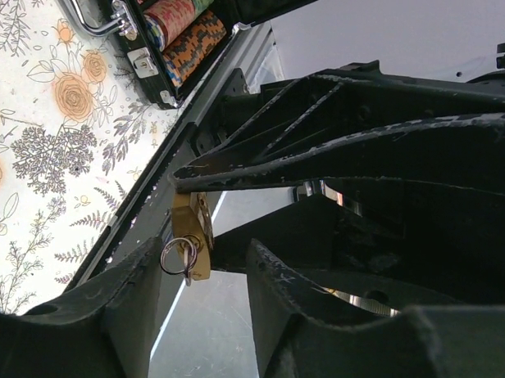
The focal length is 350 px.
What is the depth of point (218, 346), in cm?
53.2
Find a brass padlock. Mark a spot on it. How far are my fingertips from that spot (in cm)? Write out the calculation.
Where the fingertips would meet: pixel (202, 244), depth ≈ 14.9 cm
Brass padlock: pixel (192, 225), depth ≈ 13.7 cm
Forward = object depth - fingertip depth = 13.7 - 14.9 = -1.2 cm
Right of the fingertips ≈ -0.4 cm
Down from the fingertips ≈ -0.9 cm
Distance = √(forward² + right² + down²) = √((-1.2)² + (-0.4)² + (-0.9)²) = 1.6 cm
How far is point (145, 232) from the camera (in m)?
0.39
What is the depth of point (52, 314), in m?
0.07
